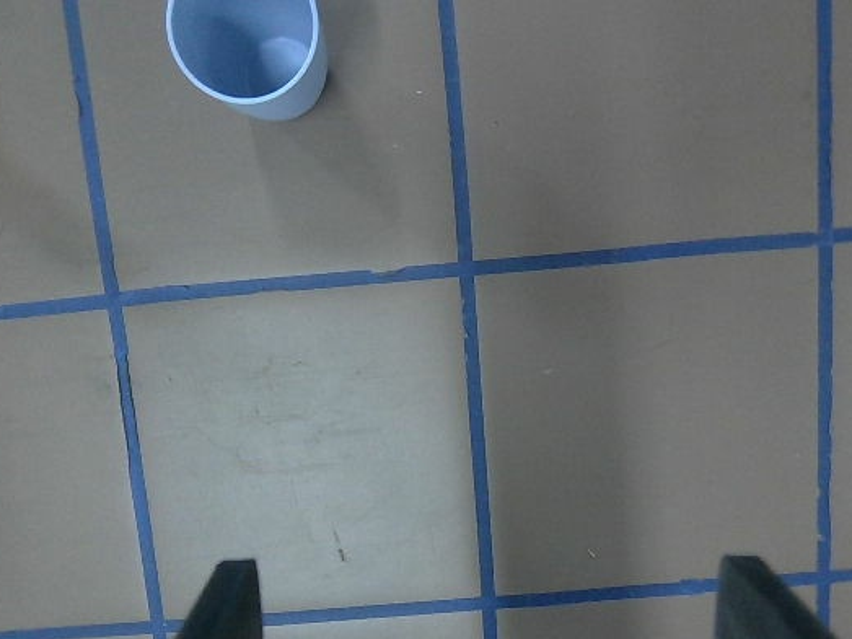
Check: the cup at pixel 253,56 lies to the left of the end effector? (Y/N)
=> Y
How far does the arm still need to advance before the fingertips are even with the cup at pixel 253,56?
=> approximately 37.2 centimetres
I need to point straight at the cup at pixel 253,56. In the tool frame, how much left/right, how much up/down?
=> left by 13.5 centimetres, up by 17.9 centimetres
